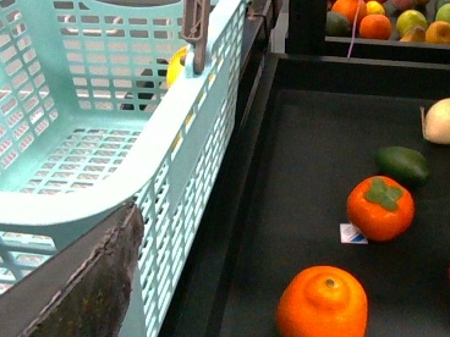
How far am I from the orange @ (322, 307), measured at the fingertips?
15.3 inches, roughly.
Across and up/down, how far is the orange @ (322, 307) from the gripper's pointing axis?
Move 0.7 inches to the right and 12.3 inches down.
